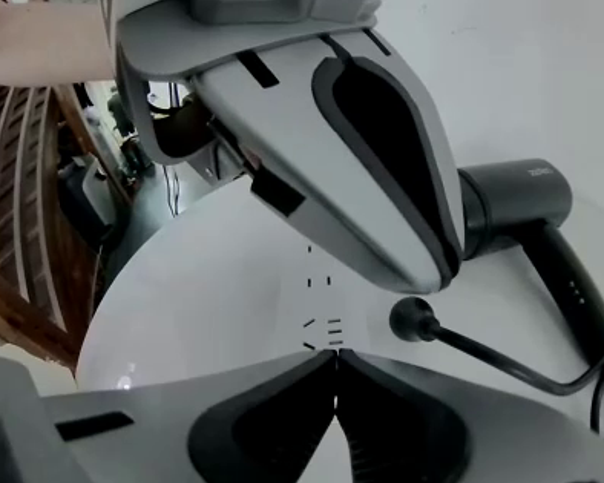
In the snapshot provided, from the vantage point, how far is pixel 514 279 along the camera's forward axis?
0.460 feet

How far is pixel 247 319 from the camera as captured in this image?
0.20 metres

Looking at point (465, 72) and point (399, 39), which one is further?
point (399, 39)

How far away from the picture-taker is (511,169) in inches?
4.95

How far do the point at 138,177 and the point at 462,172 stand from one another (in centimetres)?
301.9

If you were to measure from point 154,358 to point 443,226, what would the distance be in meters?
0.28

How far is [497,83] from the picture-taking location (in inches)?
8.47

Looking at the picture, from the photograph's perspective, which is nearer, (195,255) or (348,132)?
(348,132)

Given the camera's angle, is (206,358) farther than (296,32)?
Yes

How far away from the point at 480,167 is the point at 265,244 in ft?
0.67

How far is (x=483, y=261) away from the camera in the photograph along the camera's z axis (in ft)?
0.52

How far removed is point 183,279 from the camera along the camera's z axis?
24.4cm

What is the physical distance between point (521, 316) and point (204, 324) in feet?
0.88

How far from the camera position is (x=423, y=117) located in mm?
96

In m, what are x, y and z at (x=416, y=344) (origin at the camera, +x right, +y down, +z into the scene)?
(0.076, 0.071, 0.137)

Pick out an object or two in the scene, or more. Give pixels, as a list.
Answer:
- white power strip (310,296)
- round black plug (411,319)

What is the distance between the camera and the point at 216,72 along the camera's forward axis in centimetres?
6.7

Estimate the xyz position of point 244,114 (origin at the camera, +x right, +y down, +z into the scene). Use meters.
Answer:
(-0.019, -0.040, 0.069)
